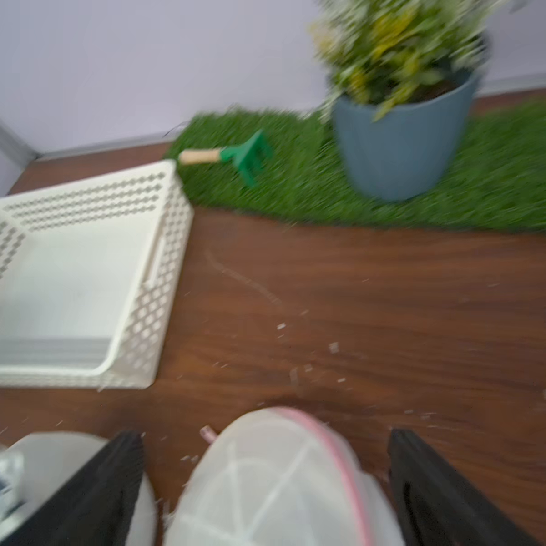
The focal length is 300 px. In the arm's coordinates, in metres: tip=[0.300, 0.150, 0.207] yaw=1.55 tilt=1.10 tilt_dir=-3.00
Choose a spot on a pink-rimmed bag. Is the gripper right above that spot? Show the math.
Pink-rimmed bag: at (278, 482)
Spot straight below the gripper: (317, 481)
Gap right in the picture ≈ -0.027 m
Gap up in the picture ≈ -0.001 m
Picture right, in the arm's axes = (cos(yaw), sin(yaw)) = (cos(1.55), sin(1.55)) = (0.021, 1.000)
Picture up, in the arm's axes = (-sin(yaw), cos(yaw)) = (-1.000, 0.021)
Move = gap right * picture right + gap up * picture up = -0.027 * (0.021, 1.000) + (-0.001) * (-1.000, 0.021) = (0.000, -0.027) m
Target = tip + move = (0.300, 0.150) + (0.000, -0.027) = (0.300, 0.123) m
Distance to move = sqrt(0.000^2 + (-0.027)^2) = 0.027 m
Lined up (within 0.02 m)? 0.027 >= 0.02, so no
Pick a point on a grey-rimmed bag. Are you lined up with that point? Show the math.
Grey-rimmed bag: at (56, 453)
Spot straight below the gripper: (317, 481)
Gap right in the picture ≈ -0.180 m
Gap up in the picture ≈ 0.013 m
Picture right, in the arm's axes = (cos(yaw), sin(yaw)) = (cos(1.55), sin(1.55)) = (0.021, 1.000)
Picture up, in the arm's axes = (-sin(yaw), cos(yaw)) = (-1.000, 0.021)
Move = gap right * picture right + gap up * picture up = -0.180 * (0.021, 1.000) + 0.013 * (-1.000, 0.021) = (-0.017, -0.180) m
Target = tip + move = (0.300, 0.150) + (-0.017, -0.180) = (0.283, -0.030) m
Distance to move = sqrt((-0.017)^2 + (-0.180)^2) = 0.181 m
Lined up (within 0.02 m)? 0.181 >= 0.02, so no
